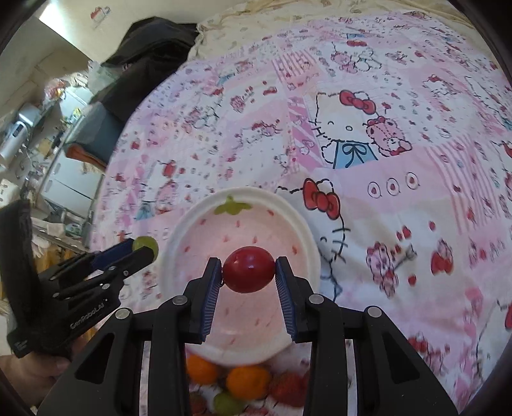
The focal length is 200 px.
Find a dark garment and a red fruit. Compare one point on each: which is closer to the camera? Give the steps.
Dark garment: pixel (150, 61), depth ~ 63.5 cm
Red fruit: pixel (249, 274), depth ~ 11.2 cm
Comparison: 11.2 < 63.5
Closer: red fruit
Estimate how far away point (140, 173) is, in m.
0.357
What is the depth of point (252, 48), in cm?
45.9
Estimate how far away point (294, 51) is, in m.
0.308
